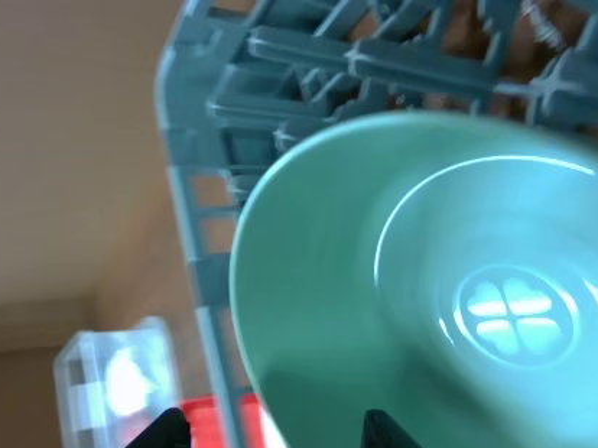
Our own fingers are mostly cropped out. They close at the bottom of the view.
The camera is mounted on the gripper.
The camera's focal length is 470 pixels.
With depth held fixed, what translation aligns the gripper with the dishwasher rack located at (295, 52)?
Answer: 0.9 centimetres to the right, then 6.8 centimetres up
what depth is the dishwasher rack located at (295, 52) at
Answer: 23.6 centimetres
